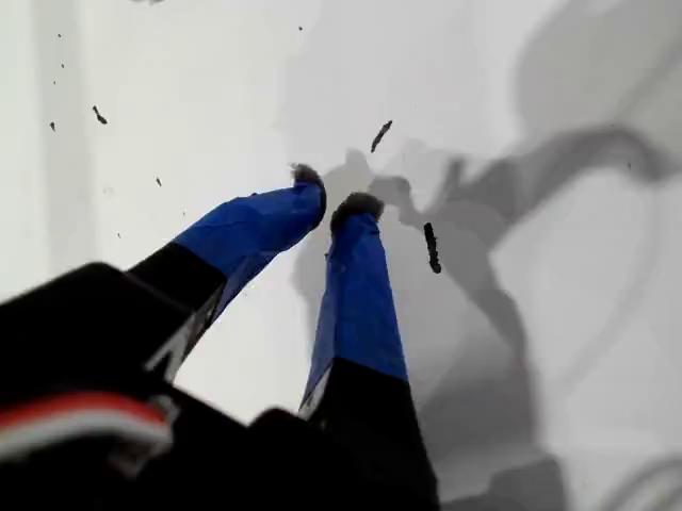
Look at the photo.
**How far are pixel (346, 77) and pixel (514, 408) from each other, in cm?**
Approximately 11.3 cm

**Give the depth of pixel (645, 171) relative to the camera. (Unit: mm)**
Approximately 134 mm

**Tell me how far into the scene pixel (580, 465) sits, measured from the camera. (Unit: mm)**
Approximately 159 mm

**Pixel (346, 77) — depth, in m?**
Approximately 0.154 m

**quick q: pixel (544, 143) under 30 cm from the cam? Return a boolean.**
True

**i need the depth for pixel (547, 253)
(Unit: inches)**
Approximately 5.8 in

